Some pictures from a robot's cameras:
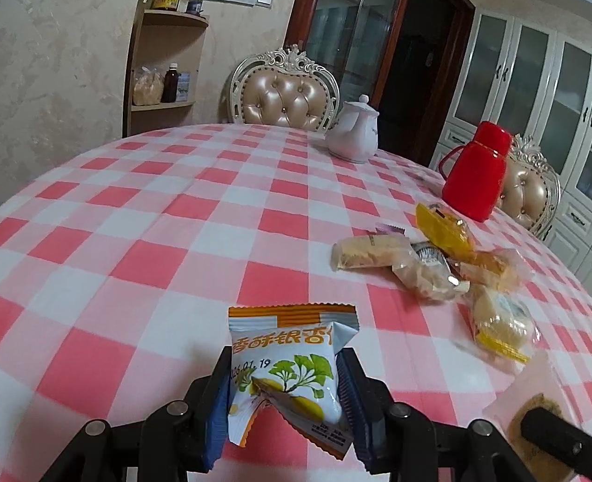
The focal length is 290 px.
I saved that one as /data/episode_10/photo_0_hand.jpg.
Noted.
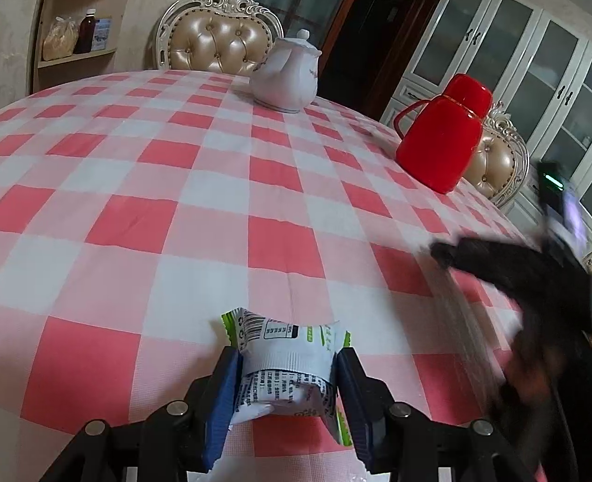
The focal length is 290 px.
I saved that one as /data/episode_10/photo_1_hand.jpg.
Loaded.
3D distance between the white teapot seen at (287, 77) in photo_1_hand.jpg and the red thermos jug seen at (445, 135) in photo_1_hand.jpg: 286mm
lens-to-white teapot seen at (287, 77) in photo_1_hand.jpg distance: 427mm
